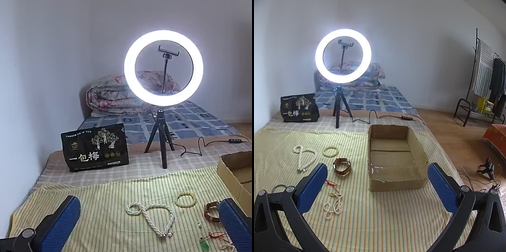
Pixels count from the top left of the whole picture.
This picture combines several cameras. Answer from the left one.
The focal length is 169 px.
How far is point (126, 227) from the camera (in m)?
0.37
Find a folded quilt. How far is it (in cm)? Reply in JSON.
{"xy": [117, 93], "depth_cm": 122.3}
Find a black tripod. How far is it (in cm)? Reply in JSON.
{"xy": [163, 137], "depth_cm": 60.0}
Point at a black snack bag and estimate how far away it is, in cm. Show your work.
Location: (95, 147)
Endpoints: (92, 128), (98, 168)
Size in the image = √((98 − 92)² + (168 − 128)²) = 40 px
True size ≈ 14.7 cm
Depth = focal length × true size / size in the image = 169 × 14.7 / 40 = 62.1 cm
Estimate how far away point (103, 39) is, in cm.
140.6
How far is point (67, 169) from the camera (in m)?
0.59
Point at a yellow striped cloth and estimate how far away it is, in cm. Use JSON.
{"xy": [98, 251], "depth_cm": 30.4}
